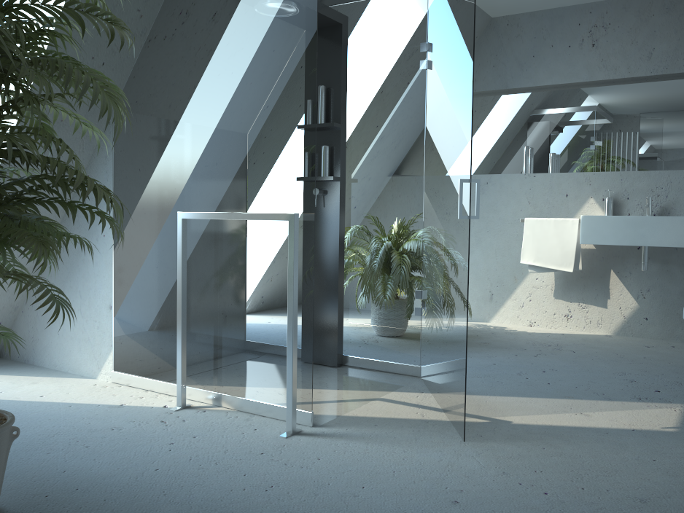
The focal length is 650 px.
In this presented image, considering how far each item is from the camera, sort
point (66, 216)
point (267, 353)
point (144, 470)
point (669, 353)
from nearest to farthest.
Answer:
point (144, 470) < point (267, 353) < point (66, 216) < point (669, 353)

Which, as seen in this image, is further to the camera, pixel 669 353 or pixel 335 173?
pixel 669 353

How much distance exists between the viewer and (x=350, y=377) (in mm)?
3452

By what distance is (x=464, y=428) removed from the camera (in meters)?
2.47

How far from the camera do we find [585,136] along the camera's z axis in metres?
5.00

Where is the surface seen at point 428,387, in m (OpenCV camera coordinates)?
(0.43, 0.65, 3.23)

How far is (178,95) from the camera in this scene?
2.95 m

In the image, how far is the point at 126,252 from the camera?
3184mm

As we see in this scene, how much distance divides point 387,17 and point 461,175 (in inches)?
54.1

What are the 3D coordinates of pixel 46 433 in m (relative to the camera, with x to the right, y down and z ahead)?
(-1.13, 0.68, 2.50)

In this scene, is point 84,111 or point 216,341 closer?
point 216,341

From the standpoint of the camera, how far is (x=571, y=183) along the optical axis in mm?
4953

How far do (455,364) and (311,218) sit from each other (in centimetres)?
83

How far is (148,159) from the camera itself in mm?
3075

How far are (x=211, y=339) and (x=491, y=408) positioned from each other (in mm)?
1291

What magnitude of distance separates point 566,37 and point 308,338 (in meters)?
3.59

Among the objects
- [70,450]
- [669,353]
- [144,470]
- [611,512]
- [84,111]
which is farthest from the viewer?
[669,353]

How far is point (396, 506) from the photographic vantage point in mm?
1908

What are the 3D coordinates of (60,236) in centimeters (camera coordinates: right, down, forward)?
(-77, -5, 177)

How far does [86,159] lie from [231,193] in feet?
3.22

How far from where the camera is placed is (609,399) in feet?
10.1

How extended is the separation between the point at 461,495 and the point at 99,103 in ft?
7.90
